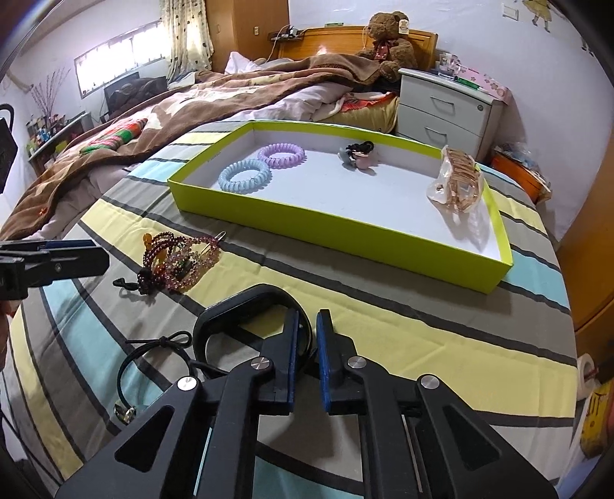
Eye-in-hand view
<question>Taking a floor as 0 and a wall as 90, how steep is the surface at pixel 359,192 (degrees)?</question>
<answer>Around 1 deg.</answer>
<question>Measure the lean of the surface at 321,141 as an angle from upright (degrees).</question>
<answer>Around 15 deg.</answer>
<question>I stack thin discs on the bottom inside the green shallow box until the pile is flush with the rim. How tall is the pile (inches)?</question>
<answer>Around 1.2 inches.</answer>
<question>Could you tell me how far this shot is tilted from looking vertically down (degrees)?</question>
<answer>Around 40 deg.</answer>
